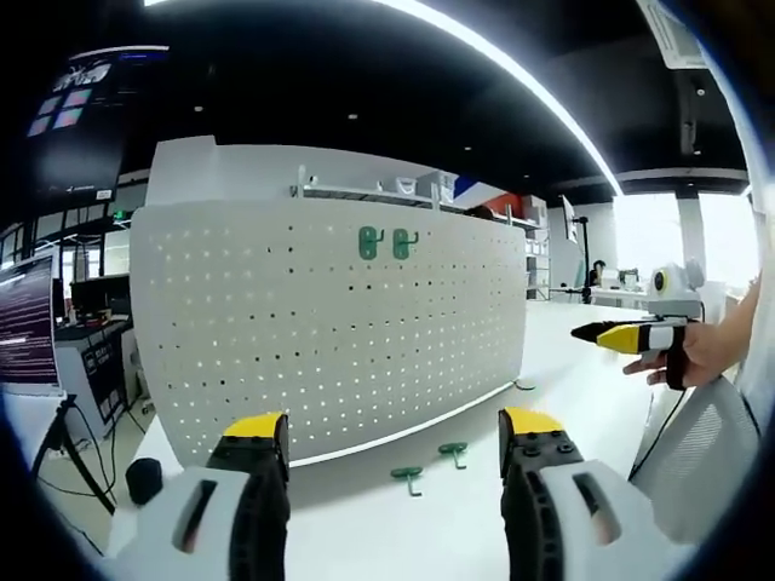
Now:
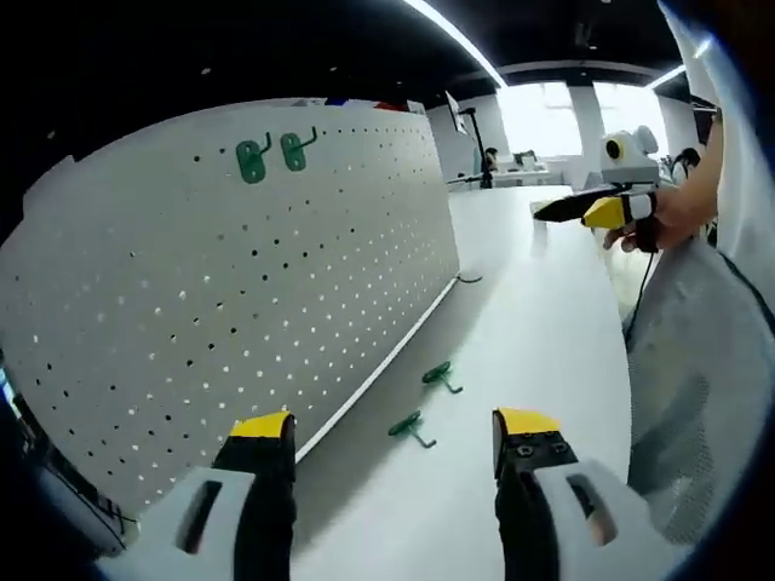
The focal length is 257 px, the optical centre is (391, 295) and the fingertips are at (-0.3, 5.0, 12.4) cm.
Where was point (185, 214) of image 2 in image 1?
[312, 263]
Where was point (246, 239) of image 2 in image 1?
[349, 296]
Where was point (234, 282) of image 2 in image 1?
[330, 321]
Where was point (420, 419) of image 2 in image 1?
[421, 475]
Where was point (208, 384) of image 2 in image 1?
[283, 376]
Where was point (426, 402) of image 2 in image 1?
[432, 466]
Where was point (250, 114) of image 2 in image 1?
[376, 206]
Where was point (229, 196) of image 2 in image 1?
[346, 263]
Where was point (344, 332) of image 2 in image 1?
[396, 389]
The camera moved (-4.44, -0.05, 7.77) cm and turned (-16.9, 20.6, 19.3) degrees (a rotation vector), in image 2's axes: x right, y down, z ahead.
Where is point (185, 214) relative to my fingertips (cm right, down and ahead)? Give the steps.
Same point in image 1: (312, 263)
Lens distortion: too large to triangulate
Depth ≈ 14.9 cm
Right of the camera ≈ -16.5 cm
Down from the camera ≈ -6.5 cm
From the fingertips = (right, down, depth) - fingertips = (-16.5, -6.5, 14.9) - (-0.3, 5.0, 12.4) = (-16.2, -11.5, 2.5) cm
Is that point where the fingertips would close? no
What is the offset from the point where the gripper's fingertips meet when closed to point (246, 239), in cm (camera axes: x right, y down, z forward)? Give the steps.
Same point in image 1: (349, 296)
Lens distortion: too large to triangulate
Depth ≈ 19.9 cm
Right of the camera ≈ -12.9 cm
Down from the camera ≈ -5.0 cm
From the fingertips = (right, down, depth) - fingertips = (-12.9, -5.0, 19.9) - (-0.3, 5.0, 12.4) = (-12.6, -10.0, 7.5) cm
Is that point where the fingertips would close? no
